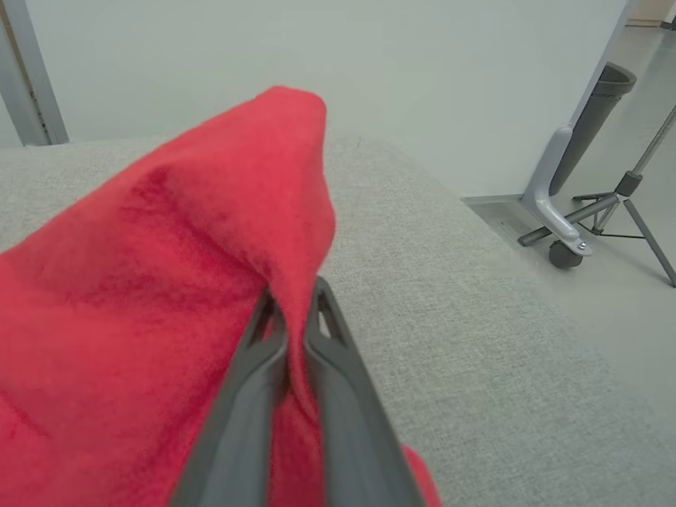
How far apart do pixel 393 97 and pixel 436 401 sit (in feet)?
2.192

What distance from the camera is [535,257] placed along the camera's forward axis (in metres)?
1.035

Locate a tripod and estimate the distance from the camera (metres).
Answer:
(629, 184), 0.974 metres

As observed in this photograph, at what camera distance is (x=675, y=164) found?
4.957 feet

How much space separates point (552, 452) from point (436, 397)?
0.165 ft

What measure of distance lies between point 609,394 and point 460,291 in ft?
0.287

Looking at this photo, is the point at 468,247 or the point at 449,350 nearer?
the point at 449,350

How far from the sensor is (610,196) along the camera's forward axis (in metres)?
1.030

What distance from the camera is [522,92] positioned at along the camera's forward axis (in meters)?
0.837

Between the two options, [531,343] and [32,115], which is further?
[32,115]

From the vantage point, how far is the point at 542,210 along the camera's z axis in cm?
101.2

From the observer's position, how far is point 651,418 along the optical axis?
200 millimetres

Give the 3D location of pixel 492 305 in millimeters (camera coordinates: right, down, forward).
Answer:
(92, 31, 251)

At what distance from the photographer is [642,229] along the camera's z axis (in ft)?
3.412

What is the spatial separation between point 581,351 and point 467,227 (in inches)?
4.70

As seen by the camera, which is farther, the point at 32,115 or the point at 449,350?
the point at 32,115

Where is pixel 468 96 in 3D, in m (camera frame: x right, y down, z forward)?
(0.248, -0.303, 0.803)

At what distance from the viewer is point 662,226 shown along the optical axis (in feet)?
3.976
